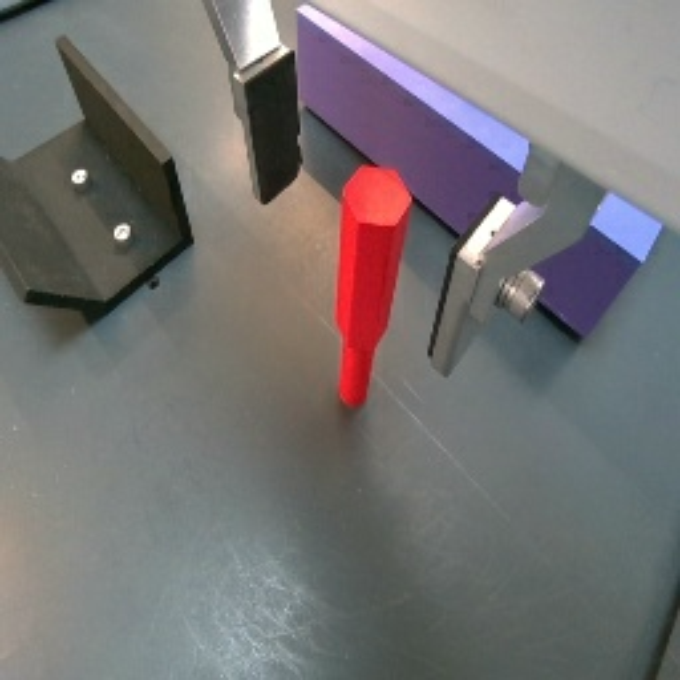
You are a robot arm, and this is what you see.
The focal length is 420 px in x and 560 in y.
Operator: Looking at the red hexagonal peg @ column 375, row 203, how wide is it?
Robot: about 2.0 centimetres
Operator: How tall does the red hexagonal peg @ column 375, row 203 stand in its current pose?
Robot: about 9.9 centimetres
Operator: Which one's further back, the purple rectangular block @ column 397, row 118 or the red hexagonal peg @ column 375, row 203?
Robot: the purple rectangular block
